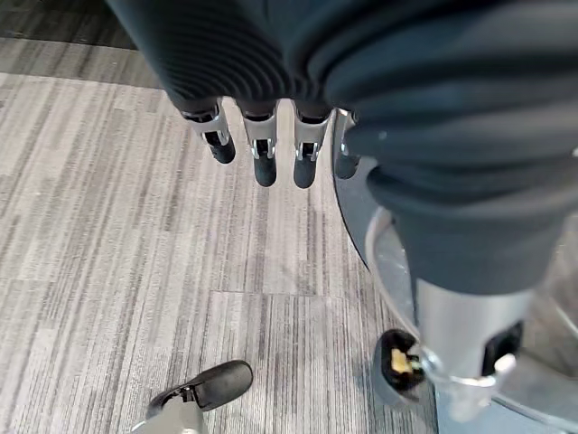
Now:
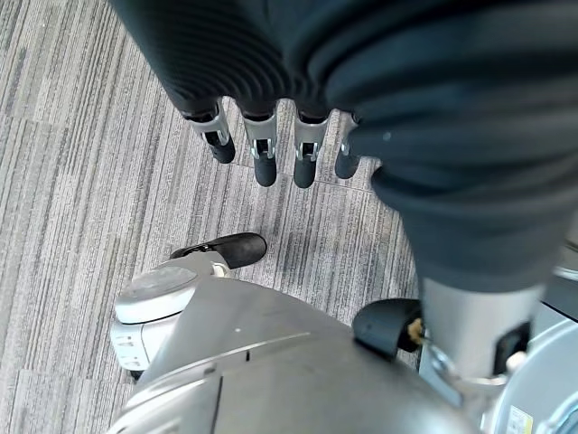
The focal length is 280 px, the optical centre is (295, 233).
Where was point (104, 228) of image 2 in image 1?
[80, 381]
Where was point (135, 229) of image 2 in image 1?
[113, 377]
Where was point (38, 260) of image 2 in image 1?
[7, 429]
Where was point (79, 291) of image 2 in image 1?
out of view
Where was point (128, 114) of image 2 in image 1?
[110, 260]
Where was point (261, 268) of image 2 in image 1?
[249, 399]
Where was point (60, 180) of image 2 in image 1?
[37, 336]
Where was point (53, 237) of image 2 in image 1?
[26, 400]
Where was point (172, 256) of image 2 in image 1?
[151, 403]
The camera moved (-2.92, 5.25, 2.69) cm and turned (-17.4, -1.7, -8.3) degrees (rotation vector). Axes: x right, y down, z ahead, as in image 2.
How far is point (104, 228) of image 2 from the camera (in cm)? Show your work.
In image 1: (80, 381)
Lens distortion: small
Without the rotation = (80, 381) rotated by (17.4, 1.7, 8.3) degrees = (99, 256)
Parallax in y = 256 - 228 = 28 px
Pixels from centre = 256 - 233 = 23 px
Depth = (focal length * move down - pixels from centre * move ahead) / parallax = (280 * 5.25 - 23 * 2.69) / 28 = (1470 - 61.87) / 28 = 1408.13 / 28 = 50.3 cm
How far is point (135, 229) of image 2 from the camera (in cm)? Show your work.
In image 1: (113, 377)
Lens distortion: small
Without the rotation = (113, 377) rotated by (17.4, 1.7, 8.3) degrees = (128, 257)
Parallax in y = 257 - 229 = 28 px
Pixels from centre = 257 - 233 = 24 px
Depth = (focal length * move down - pixels from centre * move ahead) / parallax = (280 * 5.25 - 24 * 2.69) / 28 = (1470 - 64.56) / 28 = 1405.44 / 28 = 50.2 cm
